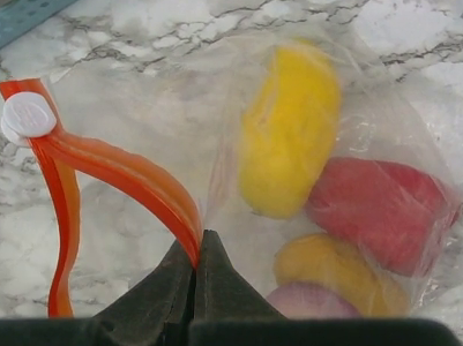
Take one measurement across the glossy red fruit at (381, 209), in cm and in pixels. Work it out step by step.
Actual size ≈ 6.8 cm
Edge pixels: (361, 251), (404, 165)
Apparent size = sqrt((404 - 361)^2 + (251 - 165)^2) = 96 px
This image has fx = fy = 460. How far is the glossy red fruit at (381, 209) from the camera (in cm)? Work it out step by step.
Depth = focal length * actual size / apparent size = 460 * 6.8 / 96 = 32.6 cm
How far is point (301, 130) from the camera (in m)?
0.280
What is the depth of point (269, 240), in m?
0.323
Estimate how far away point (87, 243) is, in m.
0.415
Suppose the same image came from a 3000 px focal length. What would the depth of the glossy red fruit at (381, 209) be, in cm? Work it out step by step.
Depth = focal length * actual size / apparent size = 3000 * 6.8 / 96 = 212.5 cm
